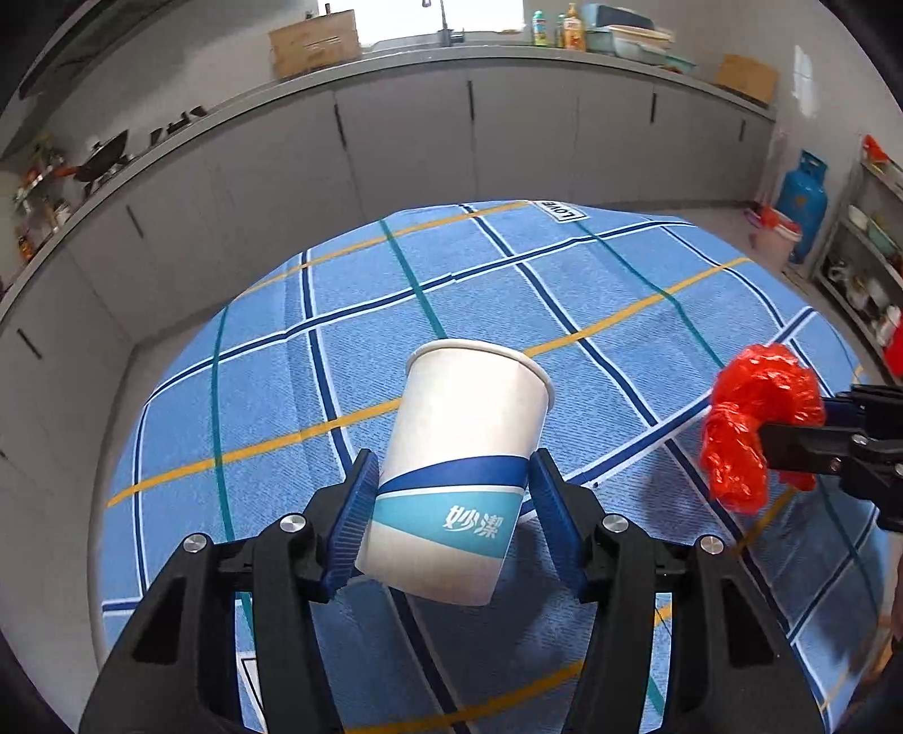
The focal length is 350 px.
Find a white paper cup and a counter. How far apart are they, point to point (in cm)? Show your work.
White paper cup: at (474, 407), depth ~ 11.0 cm
Counter: at (451, 130), depth ~ 95.4 cm
Gap across the image ~ 80.7 cm
Depth gap = 95.4 - 11.0 = 84.4 cm
Straight-line distance = sqrt(gap across the image**2 + depth gap**2) = sqrt(80.7**2 + 84.4**2) = 116.8 cm
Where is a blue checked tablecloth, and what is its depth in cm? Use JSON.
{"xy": [508, 282], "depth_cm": 23.4}
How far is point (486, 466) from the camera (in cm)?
10.3
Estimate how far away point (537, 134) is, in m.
1.02
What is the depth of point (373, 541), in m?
0.10
